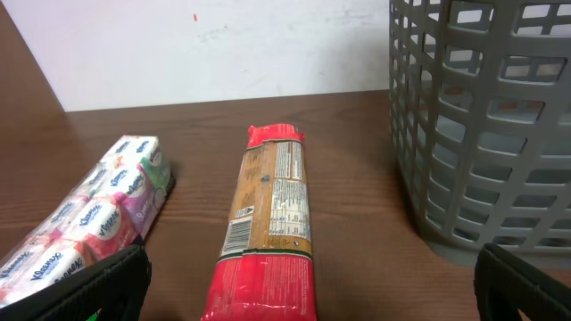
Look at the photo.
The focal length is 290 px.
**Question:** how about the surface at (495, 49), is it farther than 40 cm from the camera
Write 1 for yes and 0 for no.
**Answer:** 0

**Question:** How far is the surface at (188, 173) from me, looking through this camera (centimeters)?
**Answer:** about 42.5 cm

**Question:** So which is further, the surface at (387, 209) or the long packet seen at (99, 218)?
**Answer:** the surface at (387, 209)

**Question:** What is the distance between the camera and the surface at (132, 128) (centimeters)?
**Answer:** about 56.4 cm

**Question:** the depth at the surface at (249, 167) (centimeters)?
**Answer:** about 37.9 cm

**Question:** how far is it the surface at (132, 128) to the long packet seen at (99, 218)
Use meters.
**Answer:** about 0.351 m

